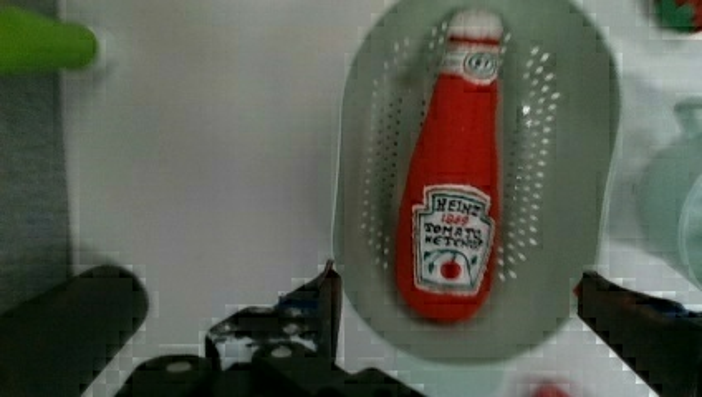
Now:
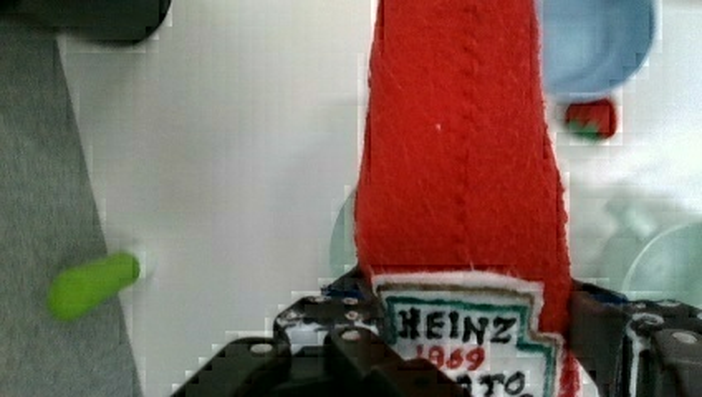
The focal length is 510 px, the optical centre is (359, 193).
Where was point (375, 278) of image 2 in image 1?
moved
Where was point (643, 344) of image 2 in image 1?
on the gripper
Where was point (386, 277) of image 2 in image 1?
moved
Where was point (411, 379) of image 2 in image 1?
on the gripper
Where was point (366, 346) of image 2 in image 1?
on the gripper
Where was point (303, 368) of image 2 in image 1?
on the gripper
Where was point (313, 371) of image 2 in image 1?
on the gripper
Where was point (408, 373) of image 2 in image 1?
on the gripper
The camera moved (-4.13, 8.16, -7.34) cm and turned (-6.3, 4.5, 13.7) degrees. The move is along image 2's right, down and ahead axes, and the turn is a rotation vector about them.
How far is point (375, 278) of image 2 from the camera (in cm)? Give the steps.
Match in image 1: it moved, so can't triangulate
Depth ≈ 13.9 cm
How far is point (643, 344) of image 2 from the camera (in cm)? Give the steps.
Match in image 1: it moves with the camera, so can't triangulate
Depth ≈ 11.3 cm
